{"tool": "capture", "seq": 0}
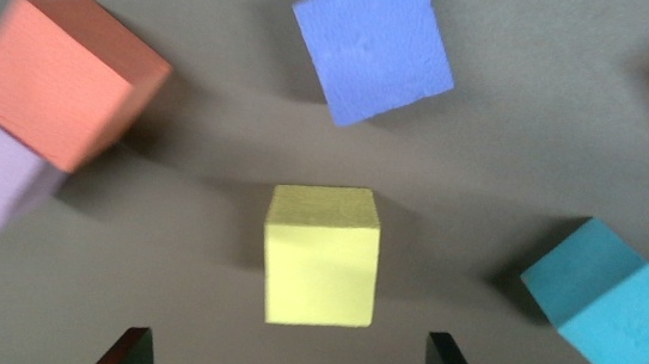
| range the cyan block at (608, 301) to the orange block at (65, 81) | 0.30 metres |
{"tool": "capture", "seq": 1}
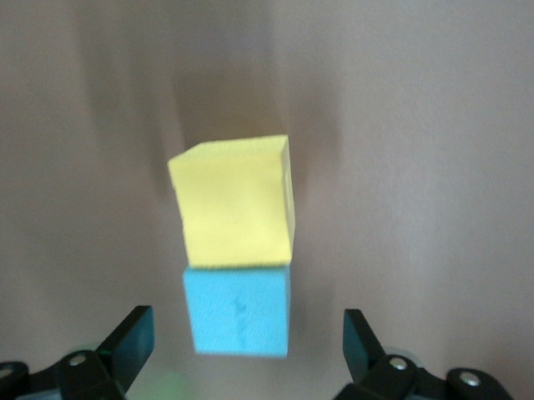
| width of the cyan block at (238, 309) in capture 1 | 0.06 metres |
